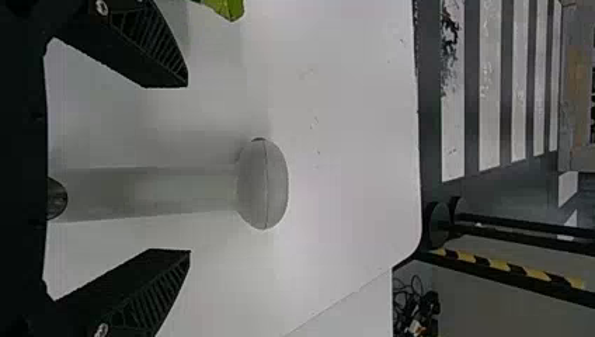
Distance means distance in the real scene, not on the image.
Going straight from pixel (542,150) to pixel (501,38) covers 7.0 feet.
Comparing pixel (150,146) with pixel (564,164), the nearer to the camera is pixel (150,146).
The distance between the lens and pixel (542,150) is 13.7 feet.
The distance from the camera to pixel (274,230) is 1.0 feet.
